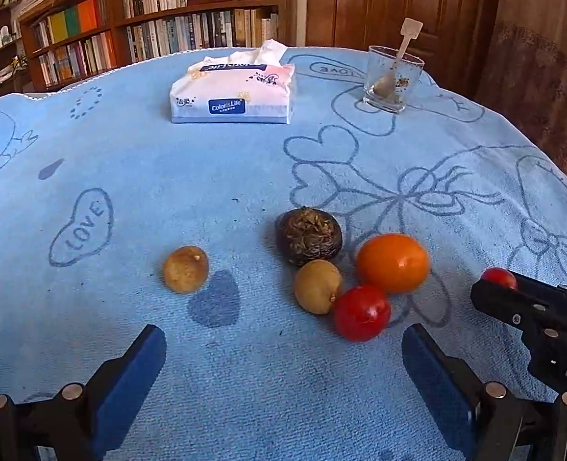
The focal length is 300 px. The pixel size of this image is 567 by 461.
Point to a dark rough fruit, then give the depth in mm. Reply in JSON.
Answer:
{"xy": [308, 236], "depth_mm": 171}

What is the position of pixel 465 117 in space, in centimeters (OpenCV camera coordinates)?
(24.8, -15.7, 33.9)

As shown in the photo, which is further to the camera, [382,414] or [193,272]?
[193,272]

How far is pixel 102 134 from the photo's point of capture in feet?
0.957

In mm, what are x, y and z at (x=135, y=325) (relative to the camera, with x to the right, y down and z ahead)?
(-84, 53, 149)

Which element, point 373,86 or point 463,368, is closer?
point 463,368

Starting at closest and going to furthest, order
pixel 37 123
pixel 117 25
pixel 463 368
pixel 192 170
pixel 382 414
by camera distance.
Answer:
pixel 463 368
pixel 382 414
pixel 192 170
pixel 37 123
pixel 117 25

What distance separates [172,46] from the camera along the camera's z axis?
1133 mm

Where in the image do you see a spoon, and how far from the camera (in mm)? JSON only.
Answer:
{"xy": [388, 79], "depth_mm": 316}

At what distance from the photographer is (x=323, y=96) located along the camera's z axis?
1.149 feet

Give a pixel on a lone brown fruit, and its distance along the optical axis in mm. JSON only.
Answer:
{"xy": [185, 269], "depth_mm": 155}

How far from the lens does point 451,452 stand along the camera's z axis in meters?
0.102

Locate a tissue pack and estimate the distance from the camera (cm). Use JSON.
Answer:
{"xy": [234, 90], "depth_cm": 27.4}

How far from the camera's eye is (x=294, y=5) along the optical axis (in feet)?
3.379

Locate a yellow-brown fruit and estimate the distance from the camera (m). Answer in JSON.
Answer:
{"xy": [317, 286], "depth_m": 0.150}

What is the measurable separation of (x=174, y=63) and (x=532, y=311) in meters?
0.510

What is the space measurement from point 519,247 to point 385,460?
0.198 metres

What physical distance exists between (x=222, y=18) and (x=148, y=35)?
1.264 feet

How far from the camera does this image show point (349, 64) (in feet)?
1.442

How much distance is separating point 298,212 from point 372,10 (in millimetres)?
1313

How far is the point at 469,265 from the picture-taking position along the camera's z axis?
183 mm

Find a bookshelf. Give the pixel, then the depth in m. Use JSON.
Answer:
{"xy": [167, 7], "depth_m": 0.994}

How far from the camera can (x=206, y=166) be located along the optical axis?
0.246 meters
